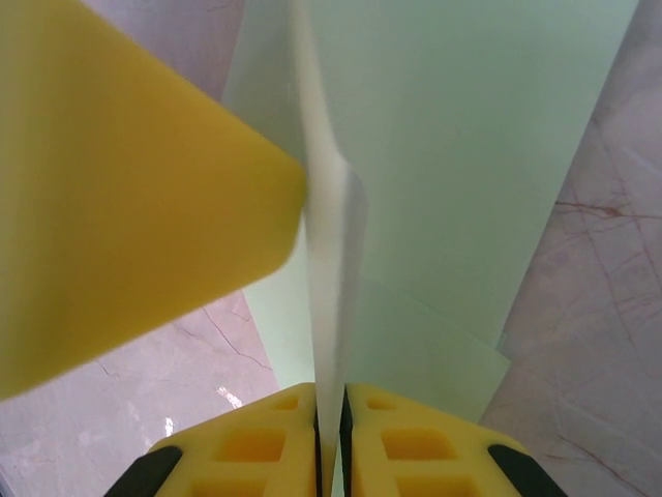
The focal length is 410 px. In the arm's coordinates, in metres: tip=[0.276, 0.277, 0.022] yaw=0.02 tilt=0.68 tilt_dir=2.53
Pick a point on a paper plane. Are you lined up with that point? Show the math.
Paper plane: at (332, 228)
Spot straight below the gripper: (361, 382)
Gap right in the picture ≈ -0.007 m
Gap up in the picture ≈ 0.039 m
Picture right, in the arm's axes = (cos(yaw), sin(yaw)) = (cos(0.02), sin(0.02)) = (1.000, 0.020)
Picture up, in the arm's axes = (-sin(yaw), cos(yaw)) = (-0.020, 1.000)
Move = gap right × picture right + gap up × picture up = -0.007 × (1.000, 0.020) + 0.039 × (-0.020, 1.000) = (-0.008, 0.039) m
Goal = tip + move = (0.276, 0.277) + (-0.008, 0.039) = (0.268, 0.316) m
Distance to move = √((-0.008)² + 0.039²) = 0.040 m
Lined up (within 0.02 m)? 0.040 ≥ 0.02, so no
